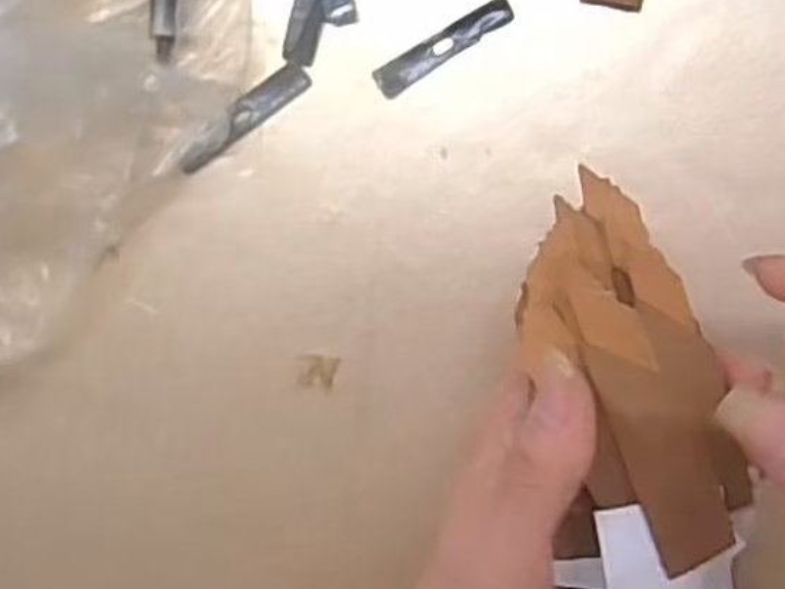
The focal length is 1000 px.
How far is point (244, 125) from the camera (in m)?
0.338
